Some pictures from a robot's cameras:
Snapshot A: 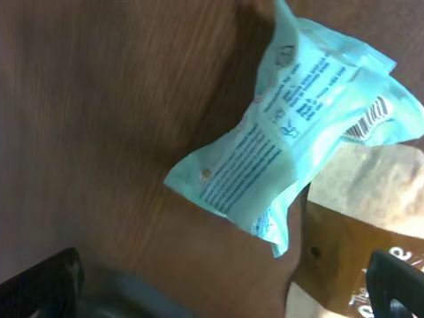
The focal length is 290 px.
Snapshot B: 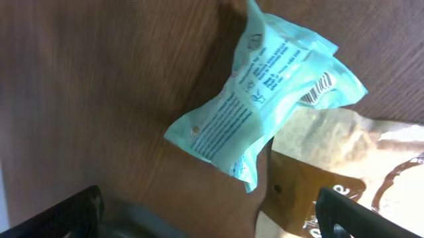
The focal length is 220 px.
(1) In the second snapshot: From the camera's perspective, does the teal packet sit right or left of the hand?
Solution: Right
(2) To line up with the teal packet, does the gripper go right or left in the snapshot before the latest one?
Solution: Right
